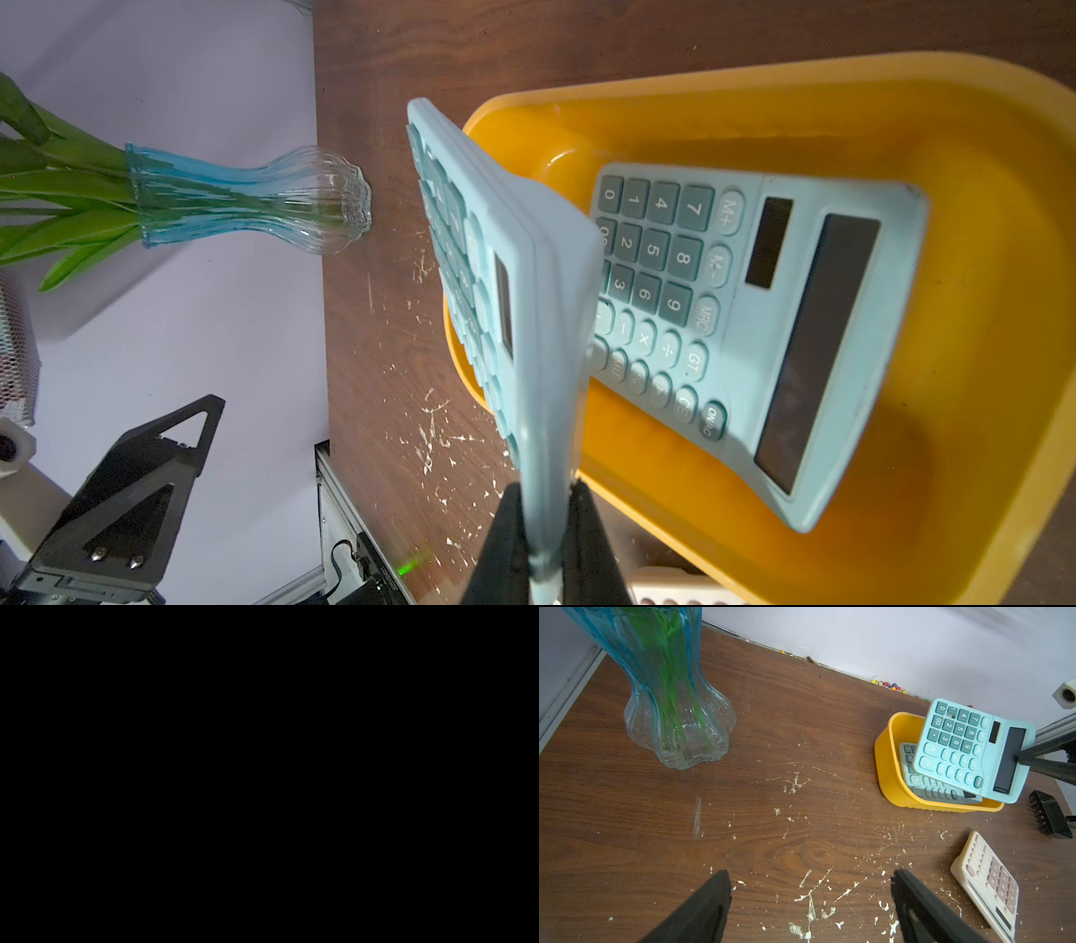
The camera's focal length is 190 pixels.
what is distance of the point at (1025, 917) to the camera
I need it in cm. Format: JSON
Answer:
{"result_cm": 35.3}
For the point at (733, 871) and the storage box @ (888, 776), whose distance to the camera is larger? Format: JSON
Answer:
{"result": "storage box @ (888, 776)"}
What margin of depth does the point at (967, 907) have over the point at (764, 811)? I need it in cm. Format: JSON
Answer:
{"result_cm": 4.8}
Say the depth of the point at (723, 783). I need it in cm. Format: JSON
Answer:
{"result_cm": 27.1}
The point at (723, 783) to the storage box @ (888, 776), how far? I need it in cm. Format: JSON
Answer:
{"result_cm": 26.2}
